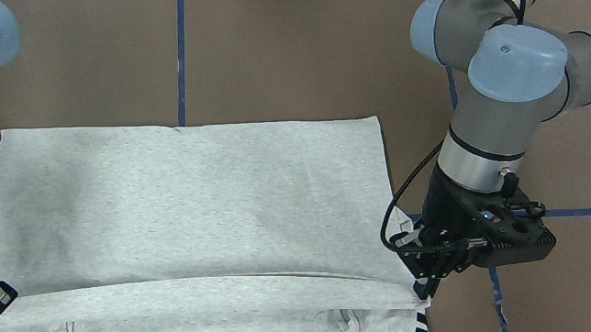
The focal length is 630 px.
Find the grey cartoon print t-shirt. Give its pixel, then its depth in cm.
(137, 262), 80.4 cm
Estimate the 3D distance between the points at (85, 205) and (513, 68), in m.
0.536
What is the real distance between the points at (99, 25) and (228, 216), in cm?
36.2
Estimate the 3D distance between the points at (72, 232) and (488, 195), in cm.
49.6
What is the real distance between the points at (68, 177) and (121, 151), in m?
0.078
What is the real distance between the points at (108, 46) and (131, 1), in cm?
8.6
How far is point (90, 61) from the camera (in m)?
0.931
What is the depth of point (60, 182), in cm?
83.8
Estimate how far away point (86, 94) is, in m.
0.909
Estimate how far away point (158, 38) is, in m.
0.959
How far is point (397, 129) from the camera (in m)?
0.910
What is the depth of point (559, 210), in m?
0.883
